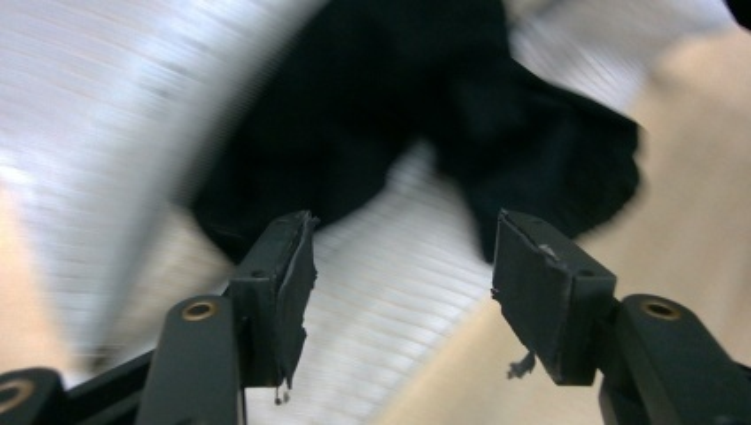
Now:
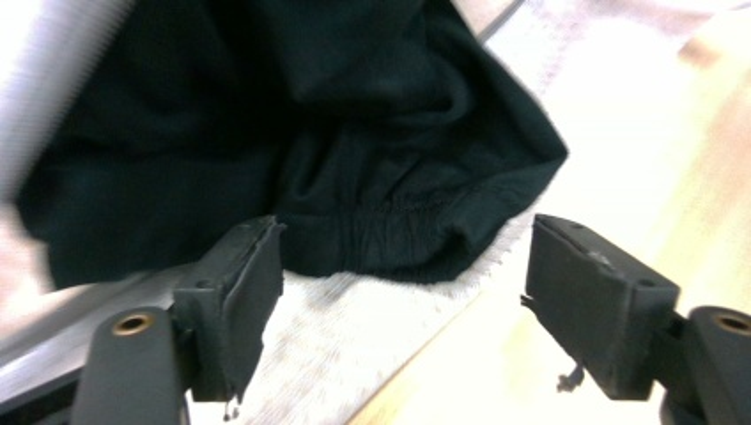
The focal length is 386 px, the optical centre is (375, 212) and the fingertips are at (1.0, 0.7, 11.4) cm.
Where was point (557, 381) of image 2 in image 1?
[508, 368]
